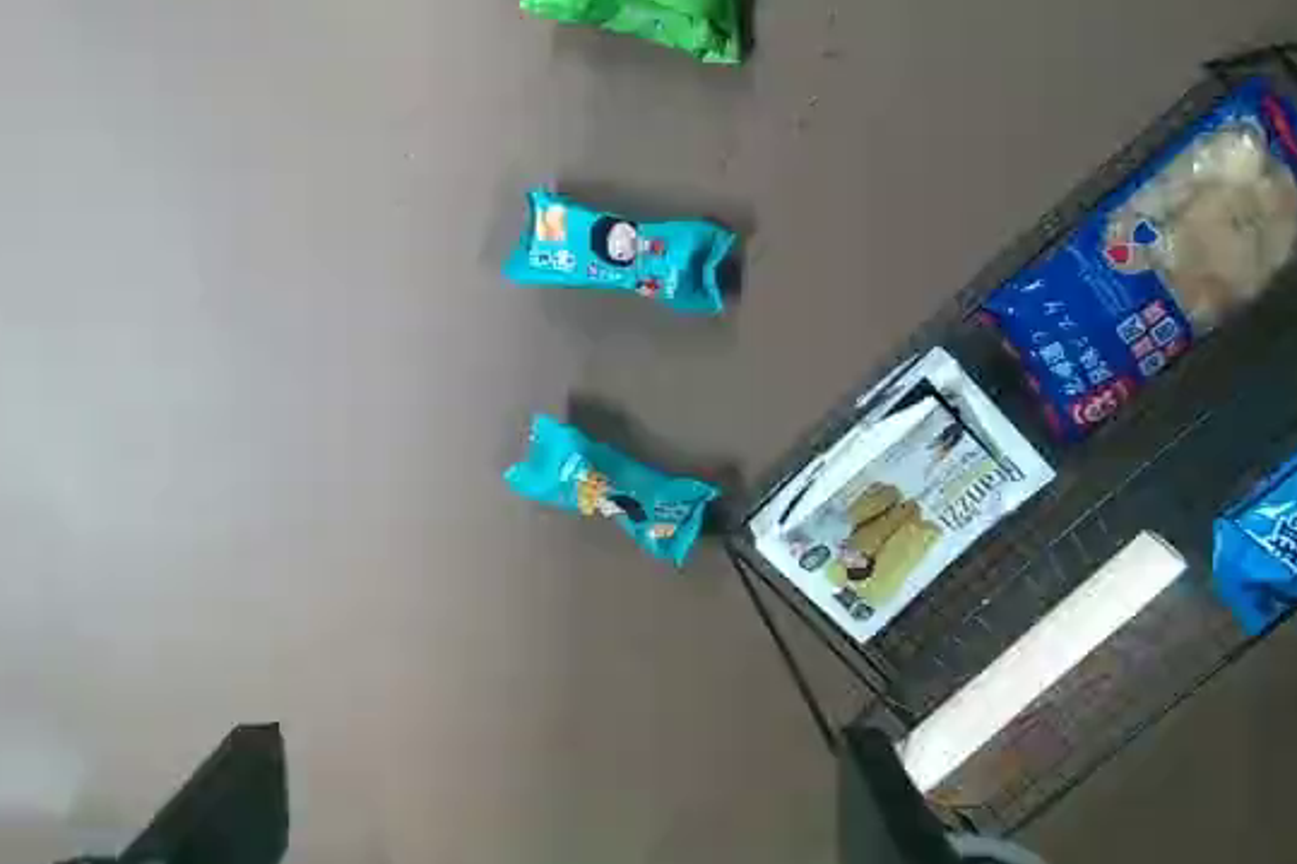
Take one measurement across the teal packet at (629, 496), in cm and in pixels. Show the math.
Actual size ≈ 11.5 cm
Edges: (528, 450), (701, 529)
Size in the image = √((701 - 528)² + (529 - 450)²) = 190 px
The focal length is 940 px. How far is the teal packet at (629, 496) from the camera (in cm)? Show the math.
Depth = focal length × actual size / size in the image = 940 × 11.5 / 190 = 56.9 cm
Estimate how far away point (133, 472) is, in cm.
60.2
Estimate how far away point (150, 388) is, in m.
0.590
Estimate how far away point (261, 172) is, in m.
0.561
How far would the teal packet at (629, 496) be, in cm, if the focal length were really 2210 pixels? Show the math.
Depth = focal length × actual size / size in the image = 2210 × 11.5 / 190 = 133.8 cm
